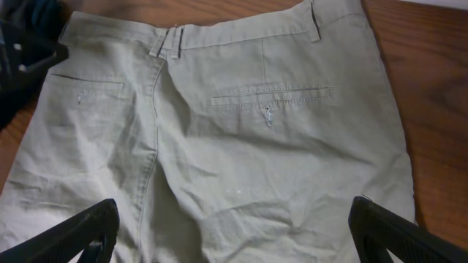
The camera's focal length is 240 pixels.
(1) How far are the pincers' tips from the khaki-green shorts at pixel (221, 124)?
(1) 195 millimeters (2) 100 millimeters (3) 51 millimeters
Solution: 1
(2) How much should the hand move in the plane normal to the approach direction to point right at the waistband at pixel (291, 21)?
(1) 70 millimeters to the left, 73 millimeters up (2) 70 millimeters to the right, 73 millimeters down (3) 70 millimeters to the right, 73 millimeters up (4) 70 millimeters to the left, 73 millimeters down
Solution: 3
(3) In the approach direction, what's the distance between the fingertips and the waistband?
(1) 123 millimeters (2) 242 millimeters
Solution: 2
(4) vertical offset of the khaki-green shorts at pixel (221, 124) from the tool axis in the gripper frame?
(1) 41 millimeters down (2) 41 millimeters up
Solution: 1
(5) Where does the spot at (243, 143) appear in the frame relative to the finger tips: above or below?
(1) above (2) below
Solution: 1
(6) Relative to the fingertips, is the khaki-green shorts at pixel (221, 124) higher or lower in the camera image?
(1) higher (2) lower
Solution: 1
